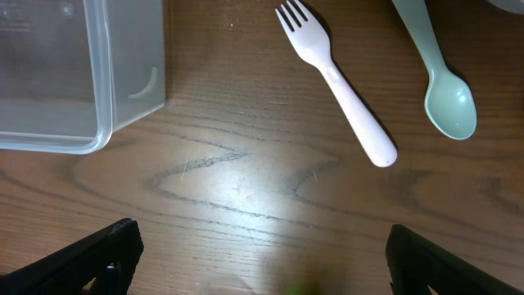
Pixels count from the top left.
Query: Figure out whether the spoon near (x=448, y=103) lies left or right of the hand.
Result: right
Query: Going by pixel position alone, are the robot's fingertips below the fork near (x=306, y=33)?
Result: yes
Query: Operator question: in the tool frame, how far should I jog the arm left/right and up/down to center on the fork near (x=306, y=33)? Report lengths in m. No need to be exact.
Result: 0.03 to the right, then 0.07 up
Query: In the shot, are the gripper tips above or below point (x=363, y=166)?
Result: below
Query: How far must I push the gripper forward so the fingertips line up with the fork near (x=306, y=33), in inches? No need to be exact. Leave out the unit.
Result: 6
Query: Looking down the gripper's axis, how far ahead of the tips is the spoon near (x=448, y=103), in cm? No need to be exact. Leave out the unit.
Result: 13
